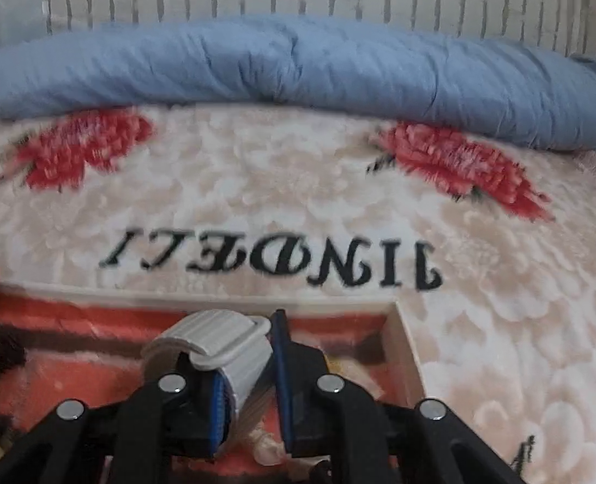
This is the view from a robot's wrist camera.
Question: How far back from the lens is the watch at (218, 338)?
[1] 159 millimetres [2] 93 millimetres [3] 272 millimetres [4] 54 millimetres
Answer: 2

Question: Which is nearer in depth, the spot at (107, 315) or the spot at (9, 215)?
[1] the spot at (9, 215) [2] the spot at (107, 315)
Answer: 2

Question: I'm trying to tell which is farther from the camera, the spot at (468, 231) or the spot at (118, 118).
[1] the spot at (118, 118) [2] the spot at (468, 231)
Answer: 1

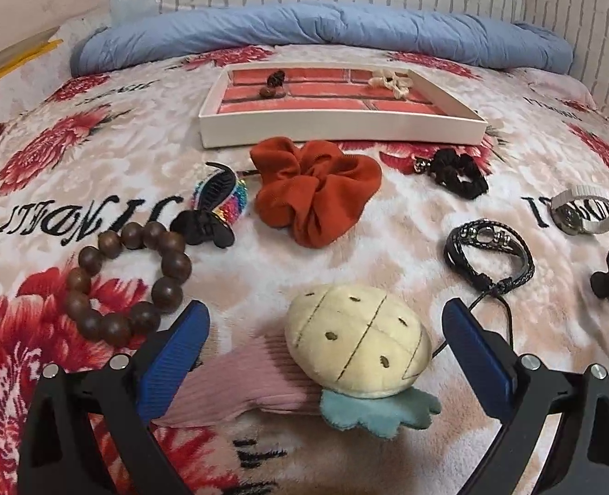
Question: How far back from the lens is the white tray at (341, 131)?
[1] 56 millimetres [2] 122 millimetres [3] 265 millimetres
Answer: 3

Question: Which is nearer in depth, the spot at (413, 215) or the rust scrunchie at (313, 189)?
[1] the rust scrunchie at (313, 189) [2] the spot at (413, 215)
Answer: 1

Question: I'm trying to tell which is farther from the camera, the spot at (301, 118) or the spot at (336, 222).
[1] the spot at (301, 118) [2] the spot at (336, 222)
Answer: 1

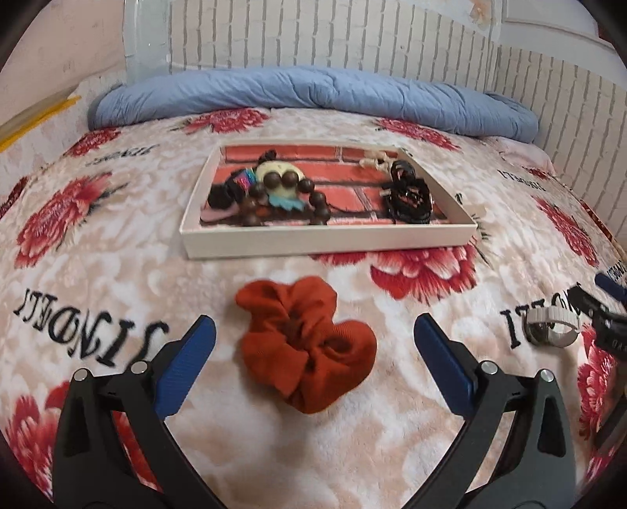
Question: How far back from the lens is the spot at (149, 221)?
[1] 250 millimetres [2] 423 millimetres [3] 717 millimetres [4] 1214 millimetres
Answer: 1

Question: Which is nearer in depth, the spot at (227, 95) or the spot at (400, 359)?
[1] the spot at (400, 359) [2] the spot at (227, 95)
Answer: 1

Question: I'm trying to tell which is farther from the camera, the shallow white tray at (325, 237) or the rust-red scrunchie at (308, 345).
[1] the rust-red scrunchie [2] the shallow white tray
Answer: 2

